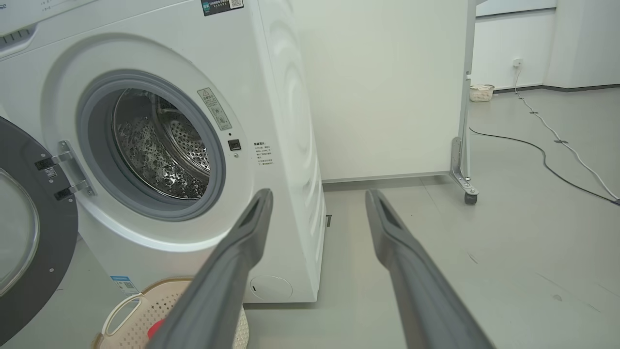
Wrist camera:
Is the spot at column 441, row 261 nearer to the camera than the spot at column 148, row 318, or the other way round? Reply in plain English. The spot at column 148, row 318 is in front.
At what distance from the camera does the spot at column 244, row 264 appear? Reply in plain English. I'd estimate 7.5 centimetres.
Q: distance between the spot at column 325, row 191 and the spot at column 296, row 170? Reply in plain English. That's roughly 62.9 centimetres.
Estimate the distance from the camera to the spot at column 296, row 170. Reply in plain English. Depth: 49.2 centimetres.
